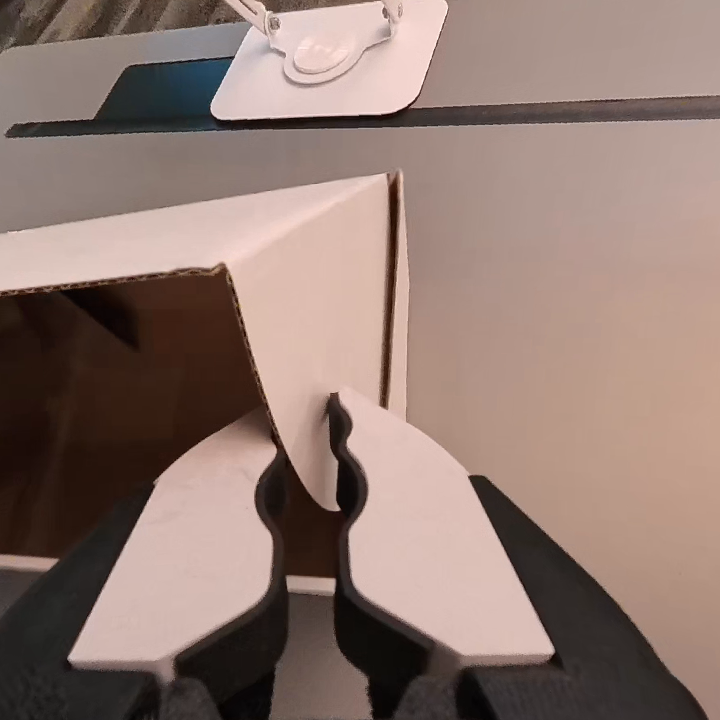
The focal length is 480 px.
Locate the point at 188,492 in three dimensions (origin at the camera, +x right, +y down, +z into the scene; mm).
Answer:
(-34, 26, 87)

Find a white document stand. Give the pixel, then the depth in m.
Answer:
(331, 65), 0.525 m

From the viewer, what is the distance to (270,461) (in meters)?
0.10

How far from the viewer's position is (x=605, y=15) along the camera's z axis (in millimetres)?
490

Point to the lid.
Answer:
[55,243]

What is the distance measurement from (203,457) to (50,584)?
3.8cm

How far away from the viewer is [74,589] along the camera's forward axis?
0.07m

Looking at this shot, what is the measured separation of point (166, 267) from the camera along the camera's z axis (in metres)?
0.10

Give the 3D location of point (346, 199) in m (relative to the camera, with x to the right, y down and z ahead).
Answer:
(-0.006, -0.048, 0.160)

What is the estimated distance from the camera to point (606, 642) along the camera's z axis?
63 mm

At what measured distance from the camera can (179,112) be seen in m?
0.56

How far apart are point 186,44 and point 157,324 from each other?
0.49 m

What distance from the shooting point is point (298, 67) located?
535 mm

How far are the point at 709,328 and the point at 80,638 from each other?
37.0cm

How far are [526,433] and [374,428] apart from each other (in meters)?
0.23

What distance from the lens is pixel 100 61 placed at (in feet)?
2.15
